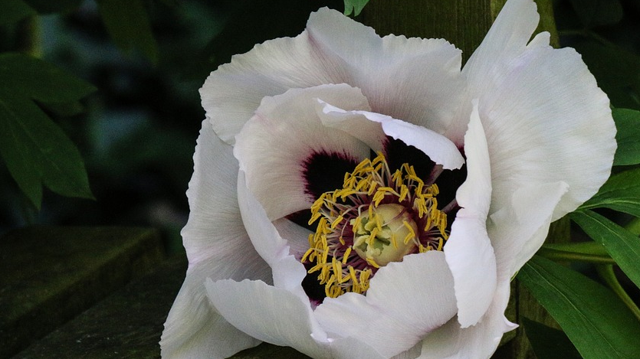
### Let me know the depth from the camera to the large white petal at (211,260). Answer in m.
0.581m

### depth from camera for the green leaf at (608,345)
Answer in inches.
21.9in

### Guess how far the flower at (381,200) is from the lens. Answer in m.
0.582m

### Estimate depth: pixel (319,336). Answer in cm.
53.7cm

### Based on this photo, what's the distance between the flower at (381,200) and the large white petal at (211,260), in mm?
60mm

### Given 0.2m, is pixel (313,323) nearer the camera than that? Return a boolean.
false

